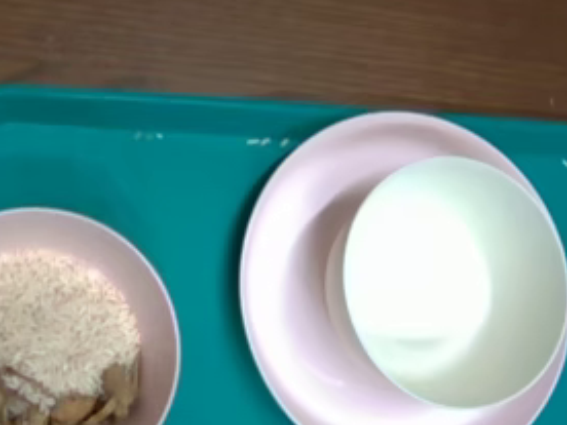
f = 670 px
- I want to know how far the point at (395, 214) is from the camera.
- I'd estimate 37.6cm.
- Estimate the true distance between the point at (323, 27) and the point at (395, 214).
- Straight line: 11.3cm.
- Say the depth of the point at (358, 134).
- Depth: 36.8cm.
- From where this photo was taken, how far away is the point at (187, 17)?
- 36.5cm.
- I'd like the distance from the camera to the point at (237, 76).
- Somewhere near 36.8cm.
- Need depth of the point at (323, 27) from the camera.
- It's about 39.3cm away.
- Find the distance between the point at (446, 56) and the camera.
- Depth: 41.9cm.
